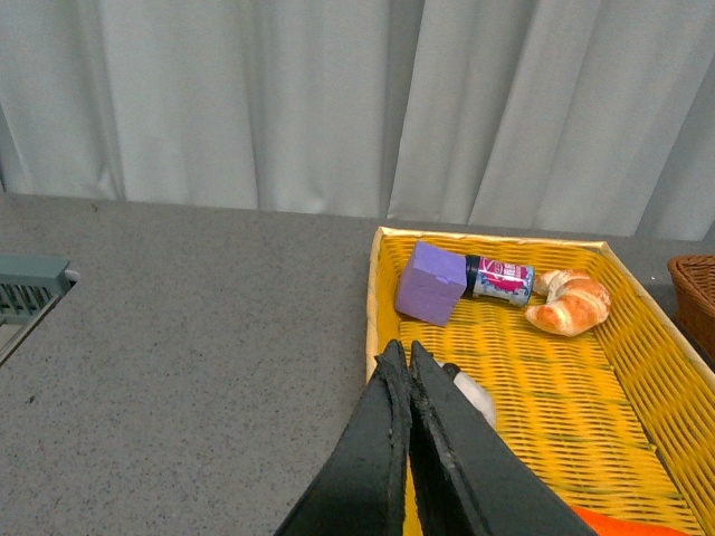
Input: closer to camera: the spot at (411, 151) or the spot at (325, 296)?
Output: spot at (325, 296)
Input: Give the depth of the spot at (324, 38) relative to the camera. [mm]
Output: 545
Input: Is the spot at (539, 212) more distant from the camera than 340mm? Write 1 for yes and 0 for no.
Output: 1
